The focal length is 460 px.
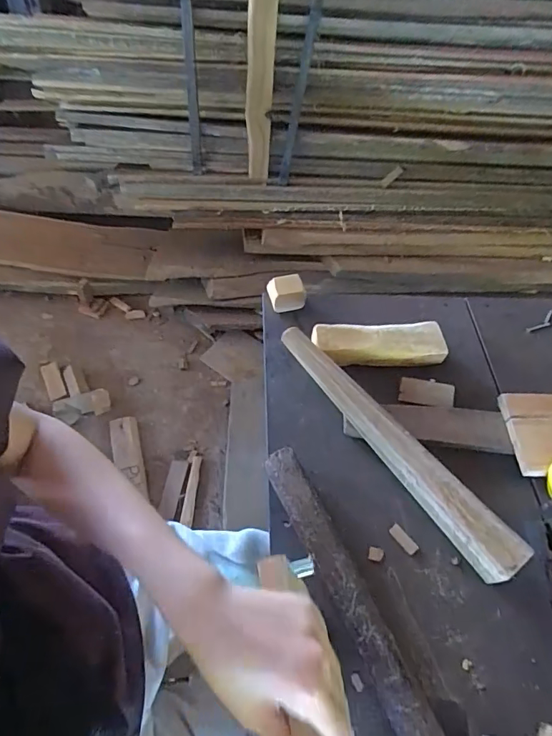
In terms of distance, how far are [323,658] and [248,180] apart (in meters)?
1.427

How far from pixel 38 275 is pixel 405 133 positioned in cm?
129.6

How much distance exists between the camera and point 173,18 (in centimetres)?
132.8

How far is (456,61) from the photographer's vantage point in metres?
1.343

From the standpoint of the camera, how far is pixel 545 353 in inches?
27.12

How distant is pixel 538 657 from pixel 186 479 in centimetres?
97.0

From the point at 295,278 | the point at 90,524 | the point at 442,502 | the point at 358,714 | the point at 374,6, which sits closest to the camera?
the point at 90,524

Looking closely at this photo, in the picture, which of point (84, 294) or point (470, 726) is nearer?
point (470, 726)

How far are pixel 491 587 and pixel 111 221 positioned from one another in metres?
1.707

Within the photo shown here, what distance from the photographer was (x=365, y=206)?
4.796 feet

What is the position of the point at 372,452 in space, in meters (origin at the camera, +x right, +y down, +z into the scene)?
(0.117, 0.103, 0.560)

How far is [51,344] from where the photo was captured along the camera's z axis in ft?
5.025

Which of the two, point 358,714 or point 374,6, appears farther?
point 374,6

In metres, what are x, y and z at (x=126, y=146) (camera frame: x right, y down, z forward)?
(-0.495, -0.731, 1.507)

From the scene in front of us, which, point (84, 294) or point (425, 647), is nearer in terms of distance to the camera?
point (425, 647)

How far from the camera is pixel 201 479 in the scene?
130.0 centimetres

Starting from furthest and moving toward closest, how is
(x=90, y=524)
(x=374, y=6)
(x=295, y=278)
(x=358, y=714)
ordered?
(x=374, y=6)
(x=295, y=278)
(x=358, y=714)
(x=90, y=524)

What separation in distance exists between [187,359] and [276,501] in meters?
1.059

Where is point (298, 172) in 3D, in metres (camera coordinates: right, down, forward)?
(0.072, -0.627, 1.463)

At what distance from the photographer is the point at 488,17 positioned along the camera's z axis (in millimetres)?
1330

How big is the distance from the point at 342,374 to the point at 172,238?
1.294 m

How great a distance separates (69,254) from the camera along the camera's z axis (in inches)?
66.57

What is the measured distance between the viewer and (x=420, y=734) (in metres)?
0.390
